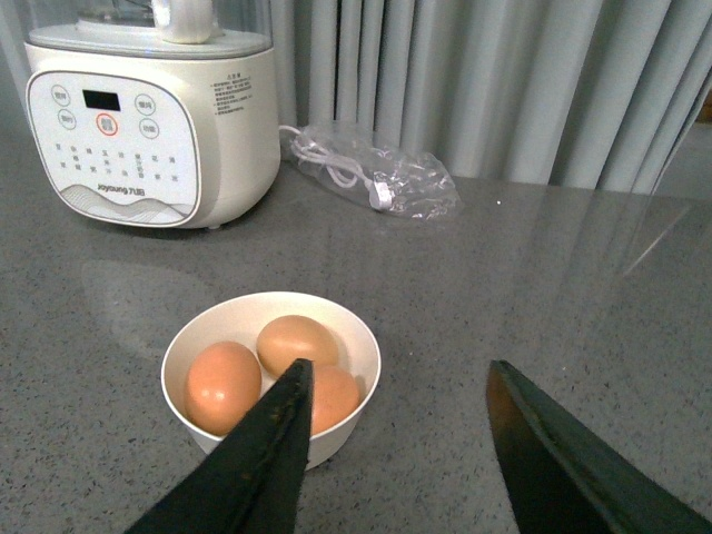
Of pixel (x=101, y=395) and pixel (x=10, y=77), the lower depth value goes to pixel (x=101, y=395).
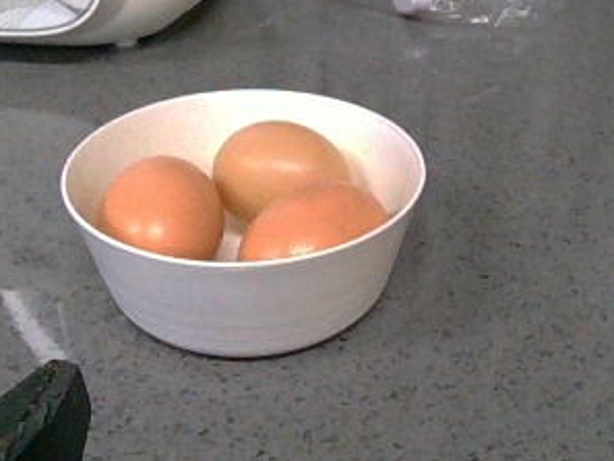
Of pixel (x=143, y=282) and pixel (x=79, y=108), the lower depth value goes to pixel (x=143, y=282).
